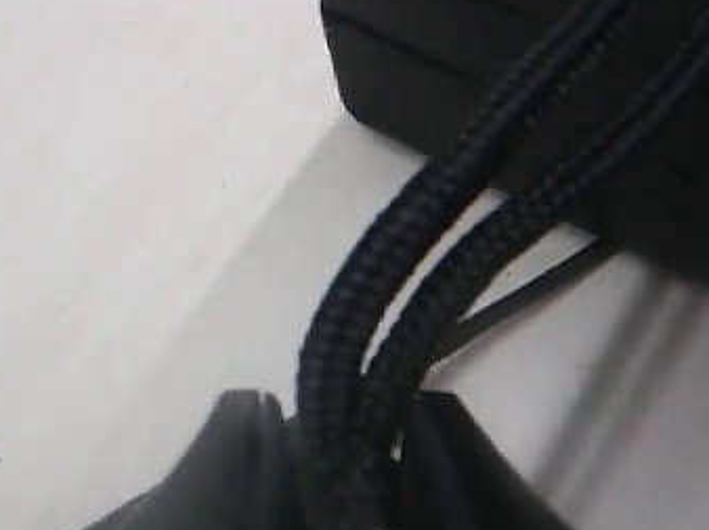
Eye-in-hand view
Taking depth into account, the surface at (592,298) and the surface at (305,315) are 97 millimeters apart.
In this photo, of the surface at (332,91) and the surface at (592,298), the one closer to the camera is the surface at (592,298).
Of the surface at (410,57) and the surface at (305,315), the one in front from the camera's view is the surface at (410,57).
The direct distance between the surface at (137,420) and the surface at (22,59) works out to 172 millimeters.
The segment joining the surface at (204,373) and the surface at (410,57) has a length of 129 millimeters.
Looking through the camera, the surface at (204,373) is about 354 millimeters away.
